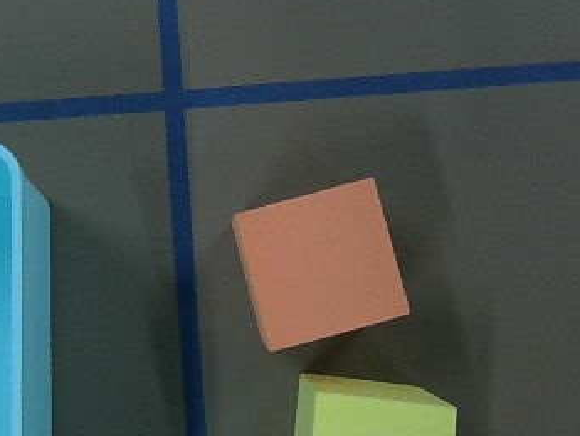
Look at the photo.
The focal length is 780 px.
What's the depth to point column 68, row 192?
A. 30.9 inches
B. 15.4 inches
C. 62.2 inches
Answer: B. 15.4 inches
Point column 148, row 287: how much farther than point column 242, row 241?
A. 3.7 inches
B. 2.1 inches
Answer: B. 2.1 inches
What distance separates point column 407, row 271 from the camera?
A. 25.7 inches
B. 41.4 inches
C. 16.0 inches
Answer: C. 16.0 inches
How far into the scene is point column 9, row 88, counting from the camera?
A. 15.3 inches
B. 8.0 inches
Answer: A. 15.3 inches
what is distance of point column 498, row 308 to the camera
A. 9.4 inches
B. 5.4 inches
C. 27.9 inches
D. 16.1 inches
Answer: D. 16.1 inches
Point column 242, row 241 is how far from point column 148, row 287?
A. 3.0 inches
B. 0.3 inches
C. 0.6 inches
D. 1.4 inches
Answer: A. 3.0 inches
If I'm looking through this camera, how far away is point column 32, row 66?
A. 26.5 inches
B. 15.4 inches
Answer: B. 15.4 inches
